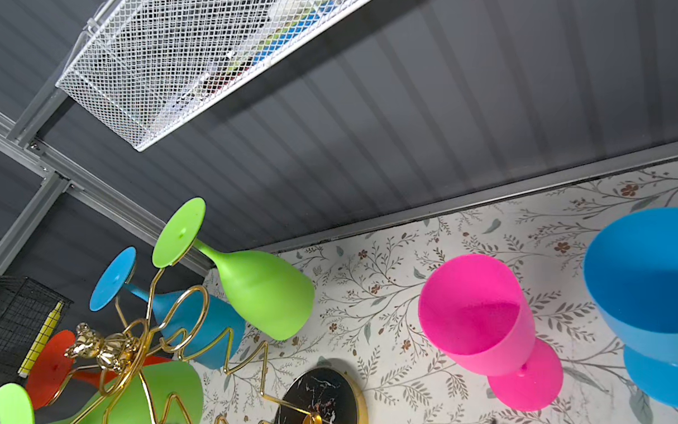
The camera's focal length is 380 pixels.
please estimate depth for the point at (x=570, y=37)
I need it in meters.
0.393m or so.
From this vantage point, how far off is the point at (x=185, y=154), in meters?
I'd say 0.687m.
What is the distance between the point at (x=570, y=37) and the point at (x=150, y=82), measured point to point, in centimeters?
That's roughly 44.0cm.
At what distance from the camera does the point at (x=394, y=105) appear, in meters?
About 0.504m.
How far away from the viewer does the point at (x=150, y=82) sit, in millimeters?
I'd say 412mm.
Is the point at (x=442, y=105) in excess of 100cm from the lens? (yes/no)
no
